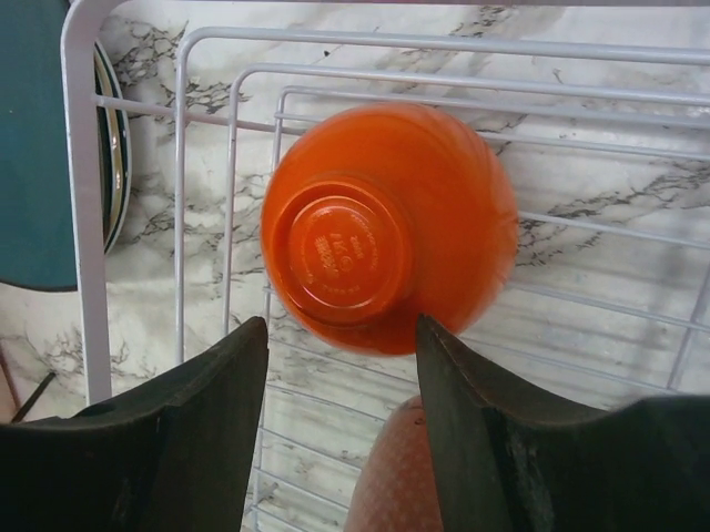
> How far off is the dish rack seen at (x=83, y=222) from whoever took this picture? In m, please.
0.148 m
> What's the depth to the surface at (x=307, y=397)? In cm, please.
27.0 cm
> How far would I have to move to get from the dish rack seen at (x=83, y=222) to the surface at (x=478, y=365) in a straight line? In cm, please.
13.6 cm
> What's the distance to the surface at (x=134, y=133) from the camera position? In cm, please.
27.7 cm
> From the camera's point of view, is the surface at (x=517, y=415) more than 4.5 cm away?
yep
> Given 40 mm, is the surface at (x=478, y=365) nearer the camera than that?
nope
